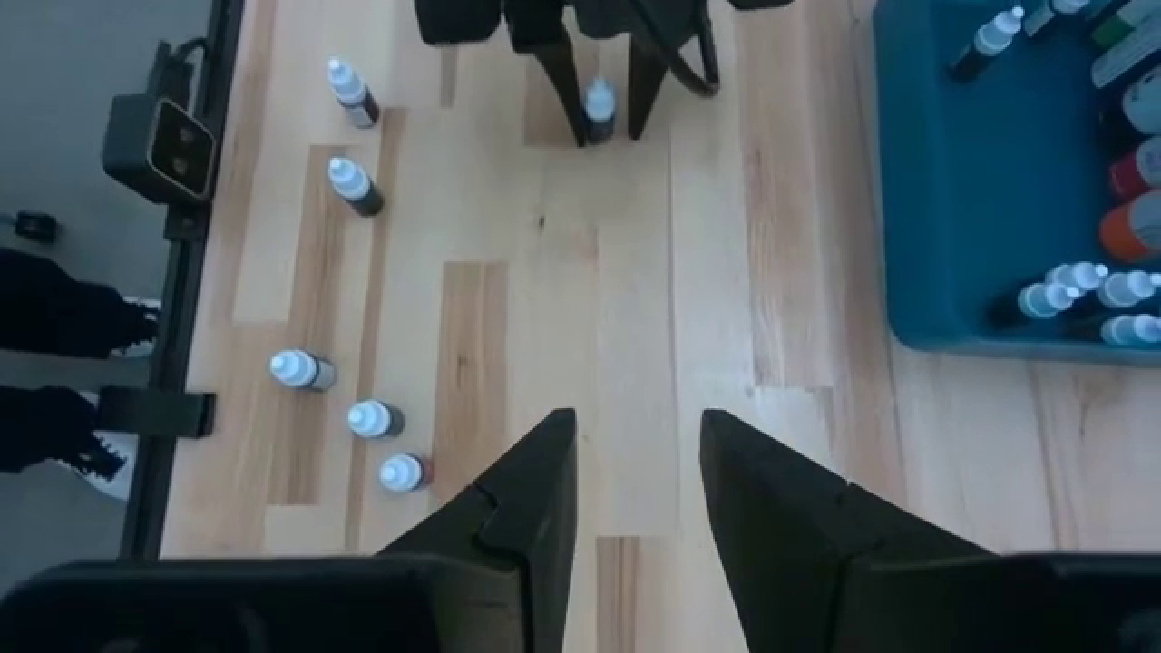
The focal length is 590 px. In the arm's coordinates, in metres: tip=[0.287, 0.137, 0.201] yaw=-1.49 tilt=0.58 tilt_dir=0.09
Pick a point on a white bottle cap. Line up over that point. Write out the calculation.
White bottle cap: pixel (369, 416)
Where the gripper would land: (605, 453)
Error right in the picture ~ -0.117 m
Error up in the picture ~ 0.017 m
Picture right, in the arm's axes = (cos(yaw), sin(yaw)) = (cos(-1.49), sin(-1.49)) = (0.081, -0.997)
Picture up, in the arm's axes = (-sin(yaw), cos(yaw)) = (0.997, 0.081)
Move = error right * picture right + error up * picture up = -0.117 * (0.081, -0.997) + 0.017 * (0.997, 0.081) = (0.007, 0.118) m
New position = tip + move = (0.287, 0.137) + (0.007, 0.118) = (0.294, 0.255) m
Distance to move = sqrt(0.007**2 + 0.118**2) = 0.118 m
Already lined up (within 0.02 m)? 0.118 >= 0.02, so no
